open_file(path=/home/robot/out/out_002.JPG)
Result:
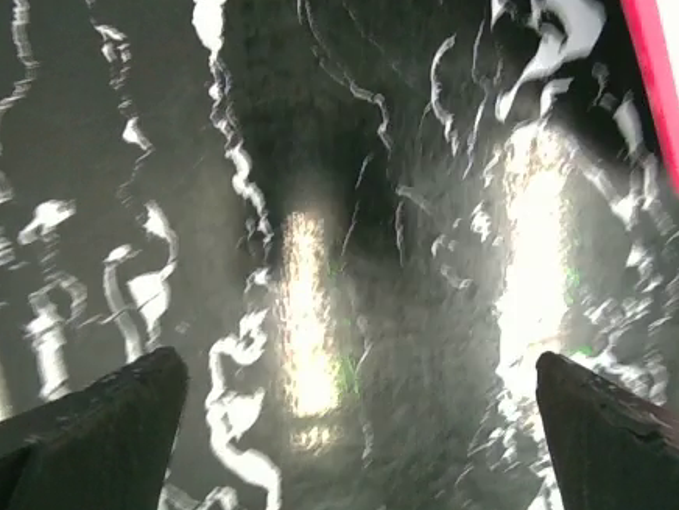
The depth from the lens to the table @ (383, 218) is 237 mm.
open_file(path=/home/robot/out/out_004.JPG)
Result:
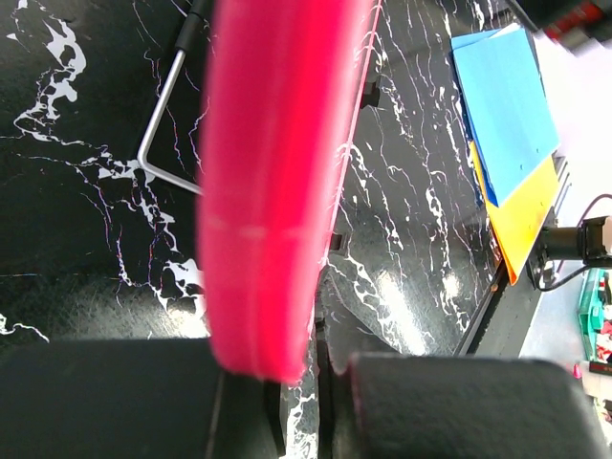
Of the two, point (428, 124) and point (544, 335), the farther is point (544, 335).
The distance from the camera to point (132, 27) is 221 mm.
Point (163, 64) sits 233 mm from the camera.
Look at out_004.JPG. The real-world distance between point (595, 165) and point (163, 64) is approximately 1004 mm.
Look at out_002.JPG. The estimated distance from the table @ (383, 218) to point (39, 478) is 169 mm.
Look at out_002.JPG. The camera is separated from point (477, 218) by 235 mm.
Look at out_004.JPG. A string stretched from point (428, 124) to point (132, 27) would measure 346 mm.
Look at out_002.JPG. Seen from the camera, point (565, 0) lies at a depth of 216 mm.
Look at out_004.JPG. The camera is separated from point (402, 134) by 415 mm.
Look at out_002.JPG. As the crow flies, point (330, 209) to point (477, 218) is 57 mm.
